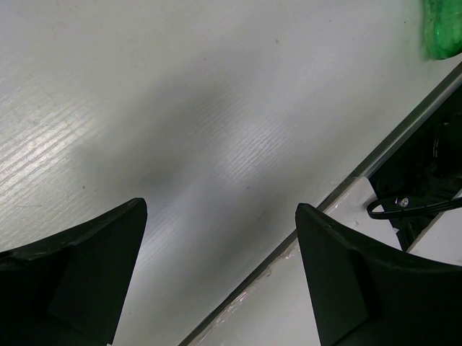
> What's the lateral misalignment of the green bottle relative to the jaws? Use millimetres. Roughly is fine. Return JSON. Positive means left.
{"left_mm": -188}
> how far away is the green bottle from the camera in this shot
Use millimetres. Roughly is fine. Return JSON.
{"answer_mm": 243}
